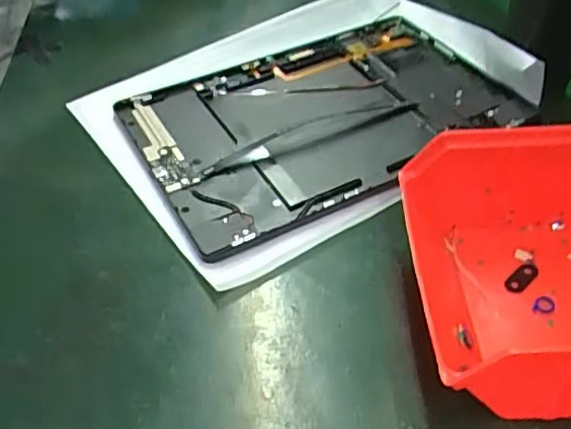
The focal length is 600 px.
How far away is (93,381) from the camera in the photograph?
272mm

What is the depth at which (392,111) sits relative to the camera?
40.0 centimetres

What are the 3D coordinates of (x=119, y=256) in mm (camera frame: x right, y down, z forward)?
(-88, 22, 319)

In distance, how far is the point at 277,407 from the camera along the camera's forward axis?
0.26 metres

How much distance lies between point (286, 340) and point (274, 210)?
0.08 m

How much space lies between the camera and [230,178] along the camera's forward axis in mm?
356

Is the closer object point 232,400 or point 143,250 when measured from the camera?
point 232,400

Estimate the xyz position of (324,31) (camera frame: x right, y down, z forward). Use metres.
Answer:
(0.030, -0.140, 0.461)

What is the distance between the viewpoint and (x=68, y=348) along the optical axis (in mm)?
285

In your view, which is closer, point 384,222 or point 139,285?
point 139,285

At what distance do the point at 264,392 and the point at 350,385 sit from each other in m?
0.04

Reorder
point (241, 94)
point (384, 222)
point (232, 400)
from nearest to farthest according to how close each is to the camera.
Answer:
1. point (232, 400)
2. point (384, 222)
3. point (241, 94)

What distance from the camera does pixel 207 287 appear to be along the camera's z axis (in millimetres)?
302

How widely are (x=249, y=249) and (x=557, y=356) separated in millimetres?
159

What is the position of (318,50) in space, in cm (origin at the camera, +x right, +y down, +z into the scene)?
(2.5, -12.3, 45.1)

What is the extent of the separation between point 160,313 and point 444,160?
159 millimetres

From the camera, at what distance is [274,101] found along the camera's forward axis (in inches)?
16.16

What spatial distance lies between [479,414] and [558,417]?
0.106 ft

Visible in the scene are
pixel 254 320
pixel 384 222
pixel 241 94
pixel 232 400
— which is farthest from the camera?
pixel 241 94

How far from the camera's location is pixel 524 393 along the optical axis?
0.23 meters

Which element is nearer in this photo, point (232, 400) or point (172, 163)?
point (232, 400)

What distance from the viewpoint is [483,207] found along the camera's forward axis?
12.64 inches

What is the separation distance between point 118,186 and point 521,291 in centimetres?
22.9
